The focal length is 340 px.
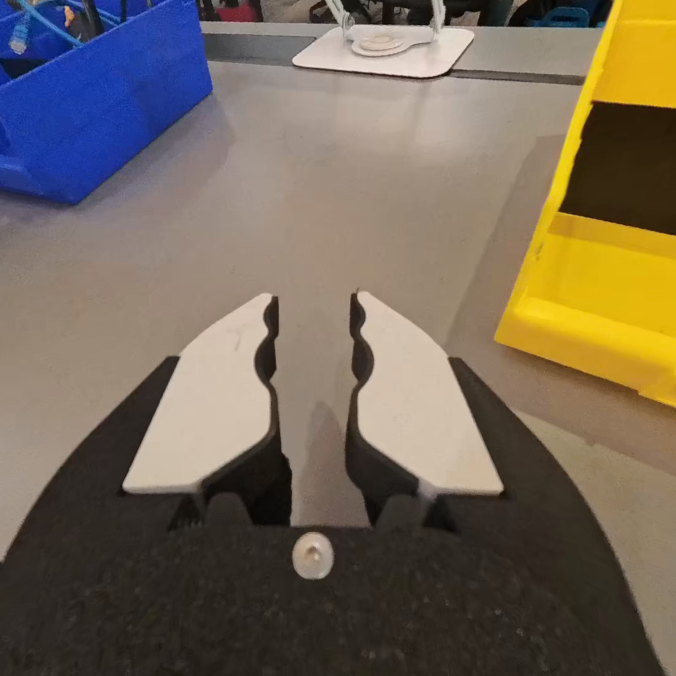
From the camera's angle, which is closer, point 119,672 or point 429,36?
point 119,672

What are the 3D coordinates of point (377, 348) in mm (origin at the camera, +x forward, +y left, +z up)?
(98, -11, -2)

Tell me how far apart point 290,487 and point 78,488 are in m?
0.123

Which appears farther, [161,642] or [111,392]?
[111,392]

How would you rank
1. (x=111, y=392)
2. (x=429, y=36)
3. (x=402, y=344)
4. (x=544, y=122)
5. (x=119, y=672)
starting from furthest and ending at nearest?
(x=429, y=36), (x=544, y=122), (x=111, y=392), (x=402, y=344), (x=119, y=672)

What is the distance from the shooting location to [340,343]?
0.215 meters

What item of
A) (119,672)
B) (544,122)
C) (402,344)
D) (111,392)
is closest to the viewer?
(119,672)

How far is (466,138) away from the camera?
0.331 metres

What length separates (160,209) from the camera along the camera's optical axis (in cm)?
30.3

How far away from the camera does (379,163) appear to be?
31.8cm

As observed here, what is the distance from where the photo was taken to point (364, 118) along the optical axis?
0.367 m

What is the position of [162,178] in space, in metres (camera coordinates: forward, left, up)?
(0.330, 0.183, 0.167)

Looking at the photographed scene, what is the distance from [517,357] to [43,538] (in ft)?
0.701

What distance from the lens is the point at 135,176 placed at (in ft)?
1.105

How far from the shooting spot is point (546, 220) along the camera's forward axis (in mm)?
132

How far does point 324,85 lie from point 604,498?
0.500 meters

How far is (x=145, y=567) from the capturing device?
4.8 centimetres

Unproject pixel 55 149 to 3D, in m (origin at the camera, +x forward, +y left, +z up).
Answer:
(0.277, 0.253, 0.171)

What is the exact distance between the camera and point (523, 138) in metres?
0.322

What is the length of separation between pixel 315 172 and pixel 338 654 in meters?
0.341

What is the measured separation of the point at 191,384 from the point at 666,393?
7.37 inches

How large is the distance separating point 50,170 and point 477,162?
38.6cm

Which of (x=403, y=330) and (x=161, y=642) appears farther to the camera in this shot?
(x=403, y=330)
